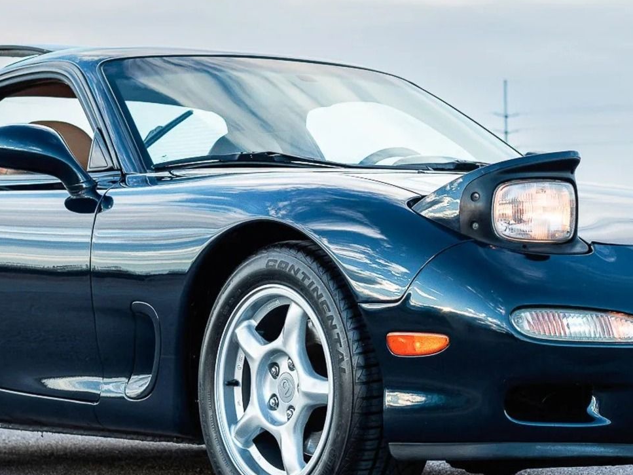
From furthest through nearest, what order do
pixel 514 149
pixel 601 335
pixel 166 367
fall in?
pixel 514 149, pixel 166 367, pixel 601 335

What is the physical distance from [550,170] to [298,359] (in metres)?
0.78

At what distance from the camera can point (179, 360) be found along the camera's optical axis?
14.5 feet

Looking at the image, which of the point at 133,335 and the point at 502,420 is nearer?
the point at 502,420

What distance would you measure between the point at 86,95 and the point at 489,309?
75.8 inches

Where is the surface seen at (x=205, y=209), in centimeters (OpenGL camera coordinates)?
(-29, 7, -435)

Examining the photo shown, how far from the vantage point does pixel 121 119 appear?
5.00m

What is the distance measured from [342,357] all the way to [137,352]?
0.87 metres

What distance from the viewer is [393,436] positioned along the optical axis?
3.83m

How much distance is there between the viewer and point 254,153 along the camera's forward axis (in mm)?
4841

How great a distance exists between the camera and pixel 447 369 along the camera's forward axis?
3.78 m

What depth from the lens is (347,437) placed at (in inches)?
151

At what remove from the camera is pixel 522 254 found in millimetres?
3828

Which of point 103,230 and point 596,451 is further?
point 103,230

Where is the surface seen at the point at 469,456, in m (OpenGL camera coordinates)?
(0.35, -0.50, -3.79)

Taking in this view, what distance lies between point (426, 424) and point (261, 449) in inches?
24.4

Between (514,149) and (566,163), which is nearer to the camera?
(566,163)

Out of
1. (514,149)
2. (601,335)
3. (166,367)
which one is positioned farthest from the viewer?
(514,149)

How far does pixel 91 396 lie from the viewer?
4.72 metres

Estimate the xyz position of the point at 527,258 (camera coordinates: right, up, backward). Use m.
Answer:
(0.49, -0.05, -3.82)

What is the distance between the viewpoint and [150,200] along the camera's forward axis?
15.0ft

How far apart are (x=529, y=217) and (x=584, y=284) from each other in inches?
8.5

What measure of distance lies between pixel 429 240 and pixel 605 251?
17.2 inches
